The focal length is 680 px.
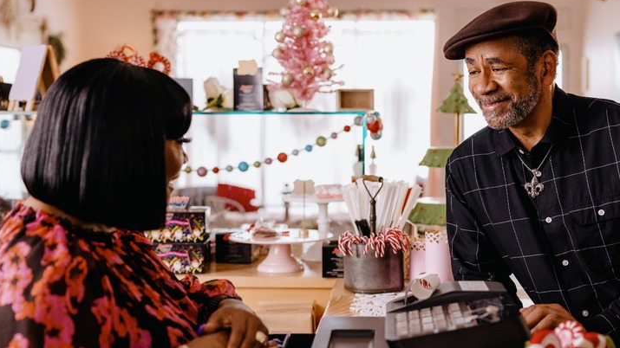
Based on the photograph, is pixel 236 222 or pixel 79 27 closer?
pixel 236 222

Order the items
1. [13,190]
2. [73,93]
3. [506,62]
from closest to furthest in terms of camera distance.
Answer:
[73,93], [506,62], [13,190]

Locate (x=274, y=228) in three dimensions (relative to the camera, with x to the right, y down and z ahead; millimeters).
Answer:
(-132, 201, 2530)

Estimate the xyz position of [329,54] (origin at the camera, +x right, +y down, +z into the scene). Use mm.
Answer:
(87, -544, 3117)

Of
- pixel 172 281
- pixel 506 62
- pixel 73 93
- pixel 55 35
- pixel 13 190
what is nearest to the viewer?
pixel 73 93

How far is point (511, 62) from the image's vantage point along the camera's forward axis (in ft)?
5.00

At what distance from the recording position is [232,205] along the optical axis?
281 cm

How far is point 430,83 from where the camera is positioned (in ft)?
21.6

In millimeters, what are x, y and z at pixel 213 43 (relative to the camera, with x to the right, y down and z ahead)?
(-950, -1288, 6728)

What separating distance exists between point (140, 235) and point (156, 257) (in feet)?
0.16

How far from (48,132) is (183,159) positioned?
251 millimetres

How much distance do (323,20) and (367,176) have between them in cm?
129

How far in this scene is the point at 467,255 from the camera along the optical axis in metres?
1.63

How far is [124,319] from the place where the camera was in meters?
0.95

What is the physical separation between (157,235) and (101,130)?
4.71 feet

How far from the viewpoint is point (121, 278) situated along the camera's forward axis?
1.01 m

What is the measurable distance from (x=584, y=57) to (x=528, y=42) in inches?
204

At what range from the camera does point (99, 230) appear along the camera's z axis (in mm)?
1015

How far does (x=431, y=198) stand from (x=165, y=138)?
1.52 m

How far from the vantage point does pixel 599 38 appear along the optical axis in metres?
5.78

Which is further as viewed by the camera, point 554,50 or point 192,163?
point 192,163

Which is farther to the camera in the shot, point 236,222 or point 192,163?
point 192,163

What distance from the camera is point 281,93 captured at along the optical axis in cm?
249
